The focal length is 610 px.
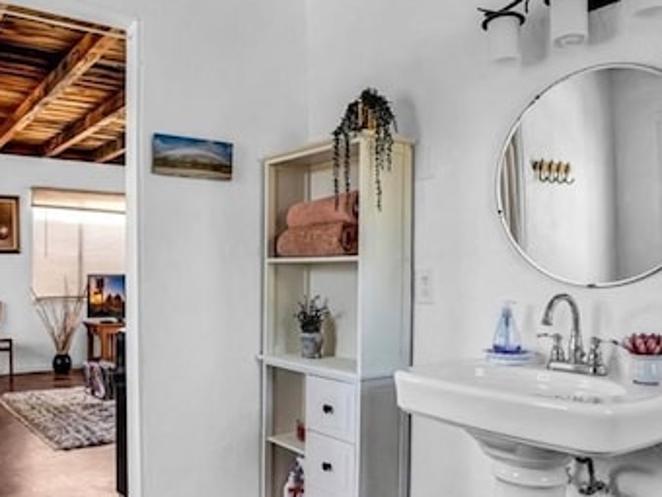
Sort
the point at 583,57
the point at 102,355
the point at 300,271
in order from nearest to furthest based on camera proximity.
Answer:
the point at 583,57 → the point at 300,271 → the point at 102,355

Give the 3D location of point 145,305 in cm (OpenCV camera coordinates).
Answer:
(-77, 23, 244)

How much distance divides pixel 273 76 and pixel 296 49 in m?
0.21

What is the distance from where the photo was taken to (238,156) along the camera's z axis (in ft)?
9.03

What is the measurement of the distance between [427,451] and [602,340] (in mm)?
818

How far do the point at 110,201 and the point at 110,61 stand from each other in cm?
388

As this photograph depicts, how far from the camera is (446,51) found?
7.91ft

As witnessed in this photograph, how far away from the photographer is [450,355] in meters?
2.33

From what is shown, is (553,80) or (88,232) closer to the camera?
(553,80)

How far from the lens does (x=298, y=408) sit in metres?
2.90

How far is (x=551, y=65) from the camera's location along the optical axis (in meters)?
2.10

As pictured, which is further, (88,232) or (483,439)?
(88,232)

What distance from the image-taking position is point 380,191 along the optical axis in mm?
2346

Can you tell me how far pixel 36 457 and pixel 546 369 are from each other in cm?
333

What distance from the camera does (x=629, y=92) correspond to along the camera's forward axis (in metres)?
1.91

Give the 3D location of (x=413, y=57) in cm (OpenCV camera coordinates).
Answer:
(31, -75, 253)

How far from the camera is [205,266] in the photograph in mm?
2628

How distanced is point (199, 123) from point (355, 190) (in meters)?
0.74

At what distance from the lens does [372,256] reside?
2316mm

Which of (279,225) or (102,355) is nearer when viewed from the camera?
(279,225)

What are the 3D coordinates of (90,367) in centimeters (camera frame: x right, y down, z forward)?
(-240, 119, 578)

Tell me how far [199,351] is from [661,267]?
5.57 feet

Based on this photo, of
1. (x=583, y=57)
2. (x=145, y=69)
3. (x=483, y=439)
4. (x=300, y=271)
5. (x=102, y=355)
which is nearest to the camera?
(x=483, y=439)
